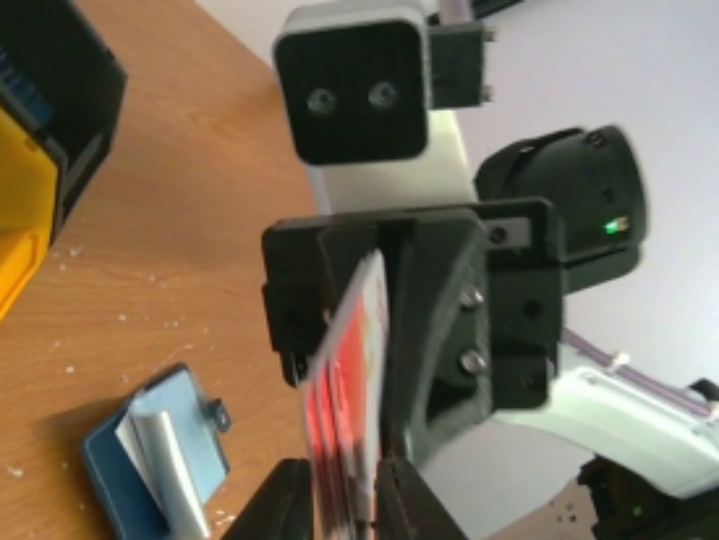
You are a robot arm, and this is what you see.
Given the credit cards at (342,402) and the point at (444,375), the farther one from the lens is the point at (444,375).
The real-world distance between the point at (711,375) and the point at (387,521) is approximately 35 inches.
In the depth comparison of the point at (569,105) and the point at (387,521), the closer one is the point at (387,521).
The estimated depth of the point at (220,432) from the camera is 19 inches.
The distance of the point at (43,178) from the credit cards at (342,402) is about 10 inches.
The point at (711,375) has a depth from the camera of 31 inches.
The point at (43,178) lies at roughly 11 inches from the camera.
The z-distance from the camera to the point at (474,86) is 6 inches.
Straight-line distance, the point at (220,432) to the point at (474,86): 16 inches.
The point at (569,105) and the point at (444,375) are 33 inches apart.
